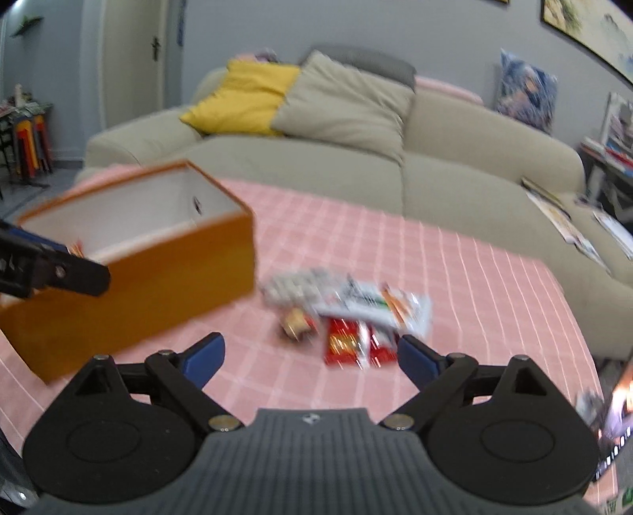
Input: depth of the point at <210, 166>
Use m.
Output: 0.707 m
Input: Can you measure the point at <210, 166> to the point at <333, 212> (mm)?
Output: 379 mm
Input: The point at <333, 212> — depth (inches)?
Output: 21.5 in
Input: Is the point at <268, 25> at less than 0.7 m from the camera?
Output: no
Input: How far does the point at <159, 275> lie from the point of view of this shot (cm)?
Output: 24.6 cm
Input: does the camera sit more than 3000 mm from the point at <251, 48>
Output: no
